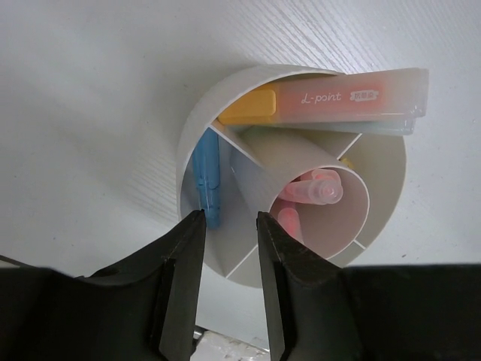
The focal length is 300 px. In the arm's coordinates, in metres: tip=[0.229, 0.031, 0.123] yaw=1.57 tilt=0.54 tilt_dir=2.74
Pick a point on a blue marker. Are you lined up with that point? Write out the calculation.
Blue marker: pixel (206, 165)
Where the gripper would land: (215, 176)
Offset right in the picture ≈ -0.006 m
Offset up in the picture ≈ 0.009 m
Picture right, in the arm's axes = (cos(yaw), sin(yaw)) = (cos(1.57), sin(1.57)) = (0.001, 1.000)
Picture up, in the arm's axes = (-sin(yaw), cos(yaw)) = (-1.000, 0.001)
Move = offset right * picture right + offset up * picture up = -0.006 * (0.001, 1.000) + 0.009 * (-1.000, 0.001) = (-0.009, -0.006) m
New position = tip + move = (0.229, 0.031) + (-0.009, -0.006) = (0.220, 0.025) m
Distance to move = sqrt((-0.009)^2 + (-0.006)^2) = 0.011 m
Lined up (within 0.02 m)? 0.011 < 0.02, so yes
